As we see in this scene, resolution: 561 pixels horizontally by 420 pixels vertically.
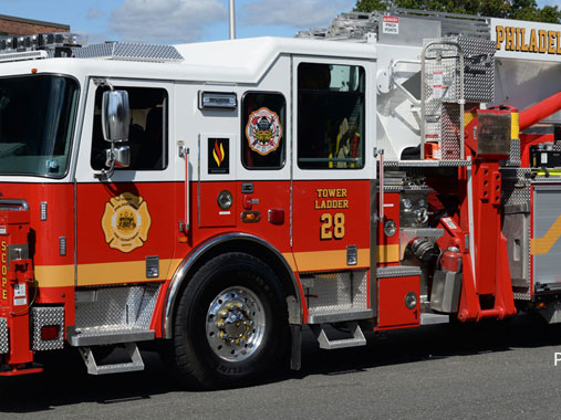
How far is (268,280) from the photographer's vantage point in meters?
9.24

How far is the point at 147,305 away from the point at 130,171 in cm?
100

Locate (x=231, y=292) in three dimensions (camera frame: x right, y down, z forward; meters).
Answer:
(-0.37, 0.64, 9.11)

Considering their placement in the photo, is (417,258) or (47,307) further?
(417,258)

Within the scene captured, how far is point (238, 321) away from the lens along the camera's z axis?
30.1ft

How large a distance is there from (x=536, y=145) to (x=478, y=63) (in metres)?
1.53

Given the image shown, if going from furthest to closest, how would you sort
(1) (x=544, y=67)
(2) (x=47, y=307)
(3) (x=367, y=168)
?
1. (1) (x=544, y=67)
2. (3) (x=367, y=168)
3. (2) (x=47, y=307)

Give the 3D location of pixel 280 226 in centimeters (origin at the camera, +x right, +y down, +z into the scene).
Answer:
(0, 13, 938)

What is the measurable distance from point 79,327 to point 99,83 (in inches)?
68.6

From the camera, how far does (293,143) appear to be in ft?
31.1

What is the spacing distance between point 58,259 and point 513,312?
4.71 metres

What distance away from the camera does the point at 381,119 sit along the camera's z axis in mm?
10971

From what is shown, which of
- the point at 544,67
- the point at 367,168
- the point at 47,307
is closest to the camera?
the point at 47,307

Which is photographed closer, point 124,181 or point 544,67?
point 124,181

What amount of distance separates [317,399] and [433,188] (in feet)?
10.3

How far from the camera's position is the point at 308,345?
1175 centimetres

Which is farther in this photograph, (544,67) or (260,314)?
(544,67)

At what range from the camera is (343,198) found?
9830 millimetres

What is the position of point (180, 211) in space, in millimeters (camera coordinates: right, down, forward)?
(-742, 12, 8834)

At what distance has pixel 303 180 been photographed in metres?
9.54

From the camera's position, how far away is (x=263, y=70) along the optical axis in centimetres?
930

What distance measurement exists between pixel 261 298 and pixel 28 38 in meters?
2.67

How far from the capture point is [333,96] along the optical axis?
9.80m
